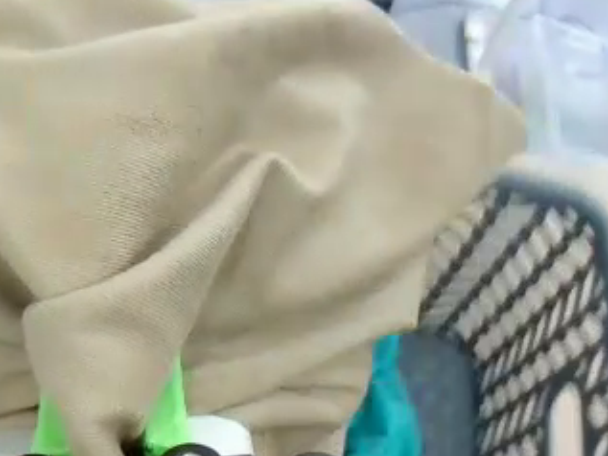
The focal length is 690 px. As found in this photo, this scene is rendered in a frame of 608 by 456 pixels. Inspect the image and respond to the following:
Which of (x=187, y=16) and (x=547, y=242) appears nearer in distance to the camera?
(x=187, y=16)

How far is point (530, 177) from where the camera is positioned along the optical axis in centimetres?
25.5

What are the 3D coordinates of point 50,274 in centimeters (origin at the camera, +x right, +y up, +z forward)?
(-3.9, -0.7, 10.3)

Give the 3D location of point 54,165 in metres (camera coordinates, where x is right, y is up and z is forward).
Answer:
(-0.038, 0.010, 0.102)

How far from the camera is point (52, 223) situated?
0.10 meters

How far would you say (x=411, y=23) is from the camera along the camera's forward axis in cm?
184.9

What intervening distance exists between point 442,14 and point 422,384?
1757 mm

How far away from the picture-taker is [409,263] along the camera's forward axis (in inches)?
6.25

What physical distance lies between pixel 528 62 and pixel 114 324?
1850mm

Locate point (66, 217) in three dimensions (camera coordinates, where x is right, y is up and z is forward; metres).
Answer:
(-0.037, 0.002, 0.103)

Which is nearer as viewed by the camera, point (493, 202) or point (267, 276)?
point (267, 276)

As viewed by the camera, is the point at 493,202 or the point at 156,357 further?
the point at 493,202

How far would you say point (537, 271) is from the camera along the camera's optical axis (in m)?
0.29

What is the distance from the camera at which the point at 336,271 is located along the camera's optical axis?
0.14 metres

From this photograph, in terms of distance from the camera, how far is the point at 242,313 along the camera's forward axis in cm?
13.1

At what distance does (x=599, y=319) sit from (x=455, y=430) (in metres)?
0.11

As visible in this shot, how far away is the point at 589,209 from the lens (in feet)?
0.84

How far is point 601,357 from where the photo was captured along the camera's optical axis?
0.770 ft

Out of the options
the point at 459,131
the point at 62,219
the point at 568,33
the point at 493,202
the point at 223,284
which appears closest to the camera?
the point at 62,219

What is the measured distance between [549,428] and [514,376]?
0.143 feet

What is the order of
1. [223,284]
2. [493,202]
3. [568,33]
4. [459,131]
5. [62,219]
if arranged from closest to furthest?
[62,219], [223,284], [459,131], [493,202], [568,33]

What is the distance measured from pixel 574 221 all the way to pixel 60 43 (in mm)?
215

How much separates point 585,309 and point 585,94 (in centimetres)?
167.1
